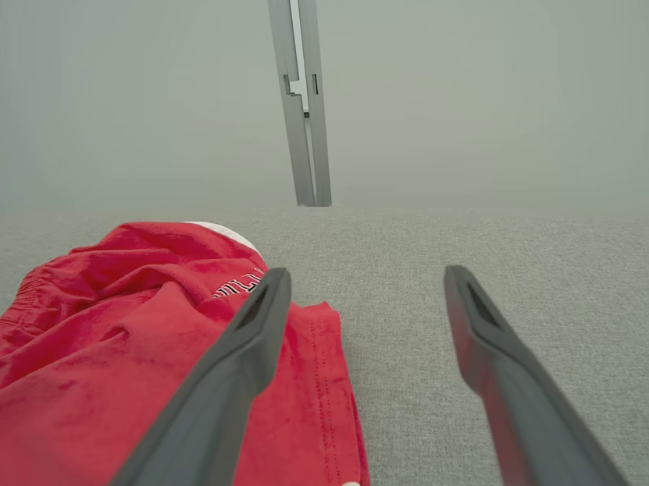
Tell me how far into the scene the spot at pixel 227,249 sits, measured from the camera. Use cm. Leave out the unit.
35.1

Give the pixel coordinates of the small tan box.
Not in view

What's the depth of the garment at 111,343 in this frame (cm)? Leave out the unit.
23.9

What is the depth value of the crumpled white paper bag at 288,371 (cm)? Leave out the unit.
No crumpled white paper bag in view

